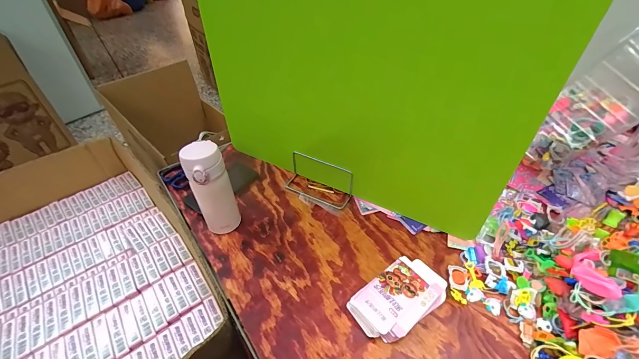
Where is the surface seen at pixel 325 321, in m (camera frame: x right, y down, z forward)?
(0.010, 0.228, 0.483)

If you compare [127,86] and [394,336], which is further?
[127,86]

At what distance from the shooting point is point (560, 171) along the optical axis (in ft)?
2.358

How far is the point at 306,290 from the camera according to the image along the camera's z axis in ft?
1.708

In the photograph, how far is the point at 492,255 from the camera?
0.553 meters

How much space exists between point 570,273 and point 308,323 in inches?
16.83

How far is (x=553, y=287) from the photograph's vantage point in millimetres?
487

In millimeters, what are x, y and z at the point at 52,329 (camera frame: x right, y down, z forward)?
(-482, 271, 540)

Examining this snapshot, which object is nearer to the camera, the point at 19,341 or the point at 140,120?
the point at 19,341

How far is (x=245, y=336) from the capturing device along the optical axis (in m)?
0.480

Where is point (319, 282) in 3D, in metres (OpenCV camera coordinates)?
(0.000, 0.183, 0.531)

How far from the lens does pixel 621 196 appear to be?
51.2 centimetres

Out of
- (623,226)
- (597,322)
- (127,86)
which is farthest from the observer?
(127,86)

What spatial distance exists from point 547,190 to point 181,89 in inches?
47.04

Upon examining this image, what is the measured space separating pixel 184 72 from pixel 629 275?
4.270ft

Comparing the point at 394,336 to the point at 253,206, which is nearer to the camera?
the point at 394,336

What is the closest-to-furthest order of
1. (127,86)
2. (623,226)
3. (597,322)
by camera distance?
1. (597,322)
2. (623,226)
3. (127,86)

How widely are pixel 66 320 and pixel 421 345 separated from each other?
24.58 inches

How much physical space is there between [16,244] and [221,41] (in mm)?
744

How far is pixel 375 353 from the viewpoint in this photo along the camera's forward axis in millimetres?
447

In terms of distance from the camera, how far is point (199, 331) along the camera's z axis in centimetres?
52.4

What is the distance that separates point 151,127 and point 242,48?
2.129 ft

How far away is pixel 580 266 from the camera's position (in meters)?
0.480
